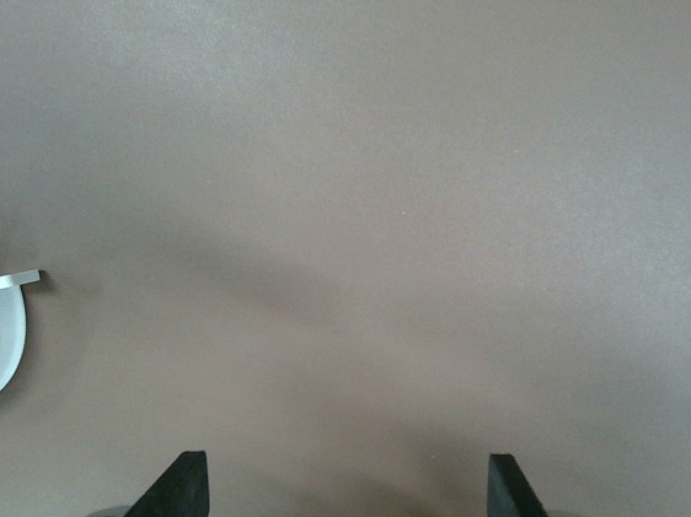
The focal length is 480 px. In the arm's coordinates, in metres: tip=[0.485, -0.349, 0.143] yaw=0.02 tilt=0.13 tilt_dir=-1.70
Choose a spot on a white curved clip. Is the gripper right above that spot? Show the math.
White curved clip: pixel (3, 313)
Where the gripper would land: (365, 346)
Offset right in the image ≈ -0.224 m
Offset up in the image ≈ 0.029 m
Image right, in the arm's axes = (cos(yaw), sin(yaw)) = (cos(0.02), sin(0.02)) = (1.000, 0.020)
Image up, in the arm's axes = (-sin(yaw), cos(yaw)) = (-0.020, 1.000)
Move = offset right · image right + offset up · image up = -0.224 · (1.000, 0.020) + 0.029 · (-0.020, 1.000) = (-0.225, 0.025) m
Goal = tip + move = (0.485, -0.349) + (-0.225, 0.025) = (0.260, -0.324) m
Distance to move = √((-0.225)² + 0.025²) = 0.226 m
Lined up (within 0.02 m)? 0.226 ≥ 0.02, so no
